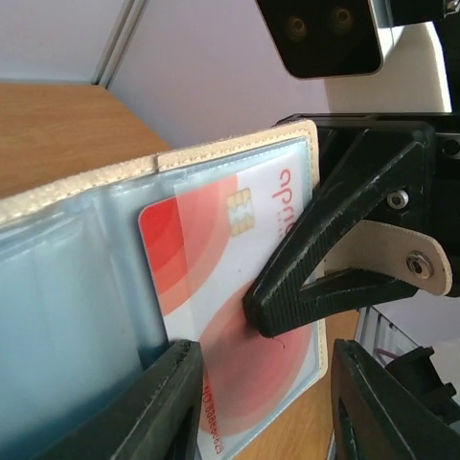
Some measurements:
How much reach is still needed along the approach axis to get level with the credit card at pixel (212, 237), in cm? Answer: 1.2
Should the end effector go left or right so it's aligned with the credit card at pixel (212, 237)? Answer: left
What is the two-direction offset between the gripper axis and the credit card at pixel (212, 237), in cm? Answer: 1.4 left / 2.9 up
